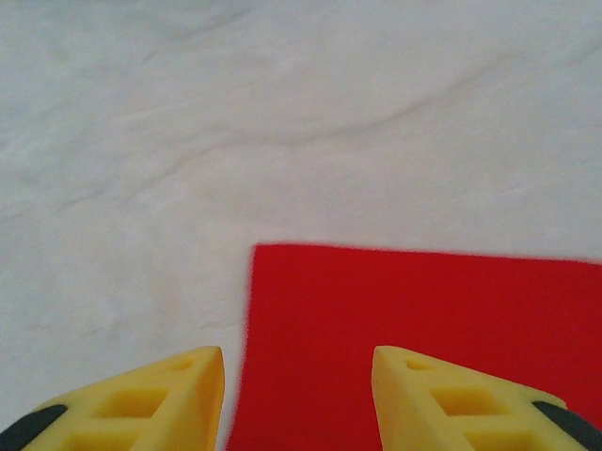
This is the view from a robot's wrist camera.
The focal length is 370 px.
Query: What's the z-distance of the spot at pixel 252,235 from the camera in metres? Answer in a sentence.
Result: Along the camera's viewing axis, the spot at pixel 252,235 is 0.231 meters out.
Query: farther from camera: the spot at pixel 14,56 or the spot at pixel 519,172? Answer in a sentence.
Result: Between the spot at pixel 14,56 and the spot at pixel 519,172, the more distant from the lens is the spot at pixel 14,56.
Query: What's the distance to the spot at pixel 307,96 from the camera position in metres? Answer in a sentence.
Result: The depth of the spot at pixel 307,96 is 0.257 meters.
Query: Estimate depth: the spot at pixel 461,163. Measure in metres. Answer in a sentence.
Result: By my estimate, the spot at pixel 461,163 is 0.232 meters from the camera.
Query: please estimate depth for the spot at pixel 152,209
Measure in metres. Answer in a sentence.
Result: Relative to the camera, the spot at pixel 152,209 sits at a depth of 0.243 meters.
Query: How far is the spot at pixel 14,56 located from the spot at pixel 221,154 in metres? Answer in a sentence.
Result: The 3D distance between the spot at pixel 14,56 and the spot at pixel 221,154 comes to 0.201 meters.
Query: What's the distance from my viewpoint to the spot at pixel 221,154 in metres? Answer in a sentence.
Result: Measured from the camera, the spot at pixel 221,154 is 0.250 meters away.
